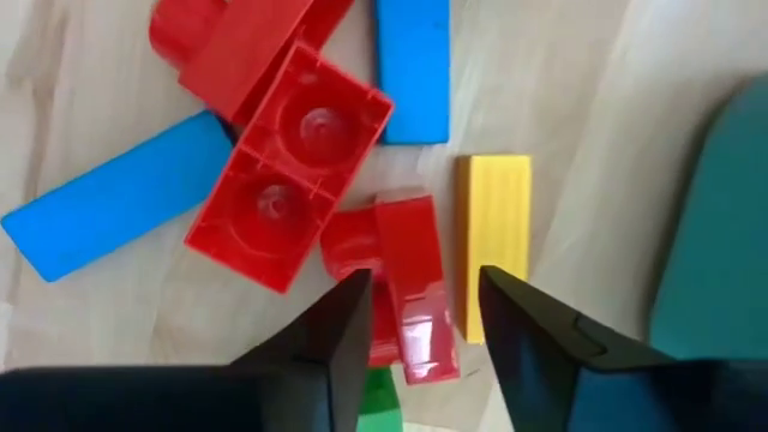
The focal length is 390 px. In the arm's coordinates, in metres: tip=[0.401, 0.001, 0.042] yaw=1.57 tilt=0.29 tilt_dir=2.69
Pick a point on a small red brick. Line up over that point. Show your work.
Small red brick: pixel (408, 288)
Spot straight below the gripper: (412, 271)
Offset right in the image ≈ -0.001 m
Offset up in the image ≈ -0.006 m
Image right, in the arm's axes = (cos(yaw), sin(yaw)) = (cos(1.57), sin(1.57)) = (0.001, 1.000)
Image up, in the arm's axes = (-sin(yaw), cos(yaw)) = (-1.000, 0.001)
Move = offset right × image right + offset up × image up = -0.001 × (0.001, 1.000) + (-0.006) × (-1.000, 0.001) = (0.006, -0.001) m
Goal = tip + move = (0.401, 0.001) + (0.006, -0.001) = (0.407, 0.000) m
Distance to move = √(0.006² + (-0.001)²) = 0.006 m
Lined up already (within 0.02 m)? 0.006 < 0.02, so yes
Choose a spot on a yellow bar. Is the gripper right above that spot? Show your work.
Yellow bar: pixel (495, 241)
Spot straight below the gripper: (412, 271)
Offset right in the image ≈ 0.037 m
Offset up in the image ≈ 0.005 m
Image right, in the arm's axes = (cos(yaw), sin(yaw)) = (cos(1.57), sin(1.57)) = (0.001, 1.000)
Image up, in the arm's axes = (-sin(yaw), cos(yaw)) = (-1.000, 0.001)
Move = offset right × image right + offset up × image up = 0.037 × (0.001, 1.000) + 0.005 × (-1.000, 0.001) = (-0.005, 0.037) m
Goal = tip + move = (0.401, 0.001) + (-0.005, 0.037) = (0.396, 0.038) m
Distance to move = √((-0.005)² + 0.037²) = 0.037 m
Lined up (within 0.02 m)? 0.037 ≥ 0.02, so no
